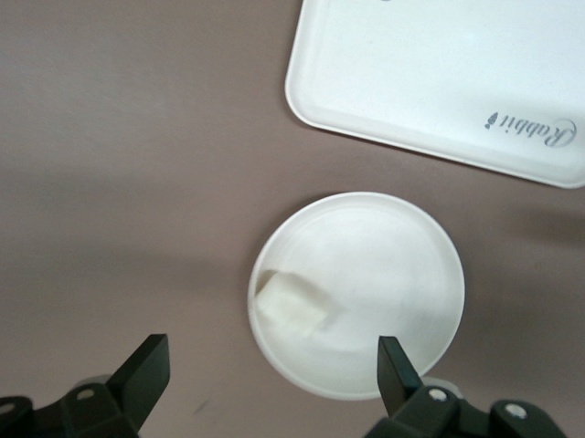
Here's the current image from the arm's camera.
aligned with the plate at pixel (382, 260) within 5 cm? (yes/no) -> no
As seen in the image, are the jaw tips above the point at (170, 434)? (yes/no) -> Yes.
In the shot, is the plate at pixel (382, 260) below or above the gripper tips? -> Above.
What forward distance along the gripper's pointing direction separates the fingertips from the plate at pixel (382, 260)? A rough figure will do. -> Approx. 17 cm.
